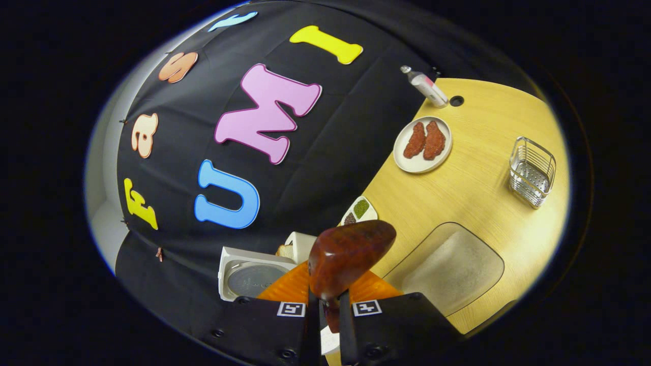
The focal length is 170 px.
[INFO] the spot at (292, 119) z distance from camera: 0.541 metres
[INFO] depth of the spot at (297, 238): 0.576 metres
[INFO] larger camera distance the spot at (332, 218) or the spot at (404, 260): The spot at (332, 218)
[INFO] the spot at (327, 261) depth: 0.064 metres
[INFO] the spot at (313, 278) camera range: 0.077 metres
